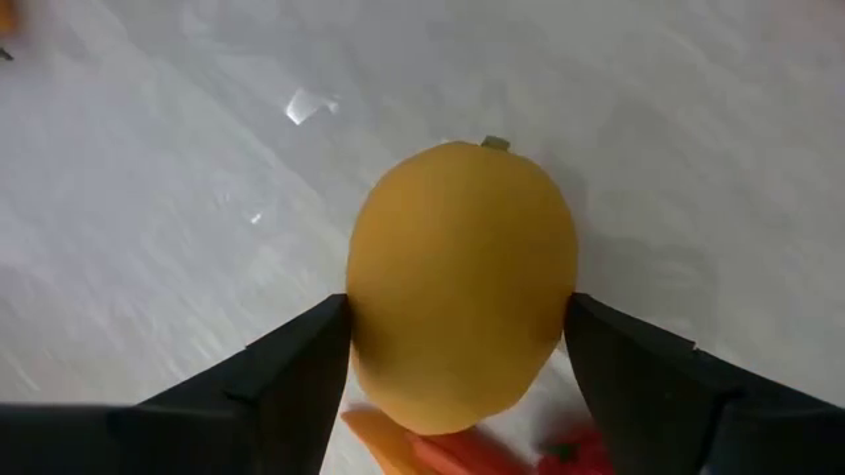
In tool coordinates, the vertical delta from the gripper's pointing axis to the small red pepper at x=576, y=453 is 1.9 inches down.
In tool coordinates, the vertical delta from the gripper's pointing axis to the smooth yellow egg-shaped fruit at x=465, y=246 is 0.9 inches up.
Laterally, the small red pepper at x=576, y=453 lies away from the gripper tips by 1.4 inches to the right.
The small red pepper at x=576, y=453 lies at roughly 5.0 inches from the camera.
